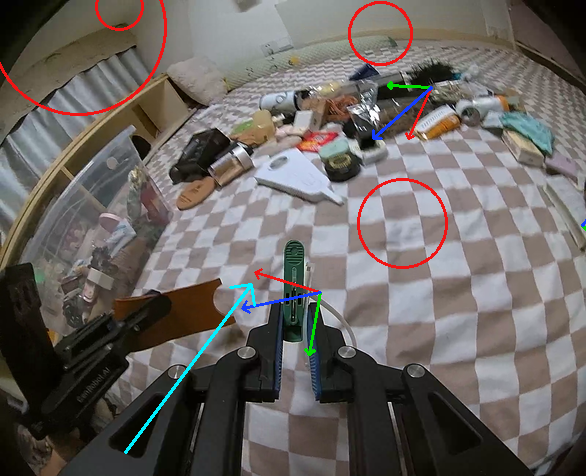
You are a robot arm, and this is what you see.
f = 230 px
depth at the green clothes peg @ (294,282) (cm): 11.7
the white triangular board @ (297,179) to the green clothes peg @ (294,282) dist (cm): 21.8
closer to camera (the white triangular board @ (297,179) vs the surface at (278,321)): surface at (278,321)
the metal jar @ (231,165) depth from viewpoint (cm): 40.5
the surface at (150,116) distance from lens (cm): 90.6
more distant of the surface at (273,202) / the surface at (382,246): surface at (273,202)
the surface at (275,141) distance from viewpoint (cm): 45.2
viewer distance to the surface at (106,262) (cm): 27.2
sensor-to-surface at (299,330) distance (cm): 11.3
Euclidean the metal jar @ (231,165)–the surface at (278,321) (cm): 38.2
